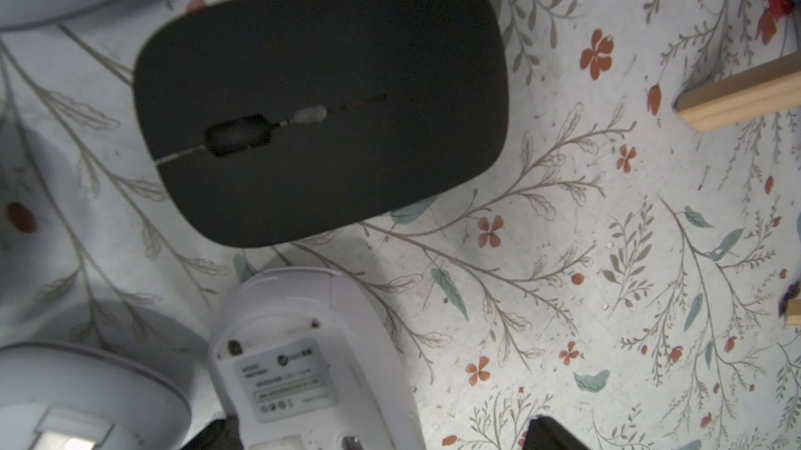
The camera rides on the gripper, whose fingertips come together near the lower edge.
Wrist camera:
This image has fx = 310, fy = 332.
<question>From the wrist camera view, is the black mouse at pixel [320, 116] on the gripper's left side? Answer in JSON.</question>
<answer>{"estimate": true}</answer>
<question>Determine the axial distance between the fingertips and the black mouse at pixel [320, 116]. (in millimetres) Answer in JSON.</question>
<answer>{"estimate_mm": 24}</answer>
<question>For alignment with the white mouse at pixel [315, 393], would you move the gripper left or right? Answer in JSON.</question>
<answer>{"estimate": "left"}</answer>
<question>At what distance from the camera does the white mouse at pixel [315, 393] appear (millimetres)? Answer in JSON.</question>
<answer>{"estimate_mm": 88}</answer>
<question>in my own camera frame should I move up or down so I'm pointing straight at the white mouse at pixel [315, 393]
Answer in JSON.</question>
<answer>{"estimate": "up"}</answer>
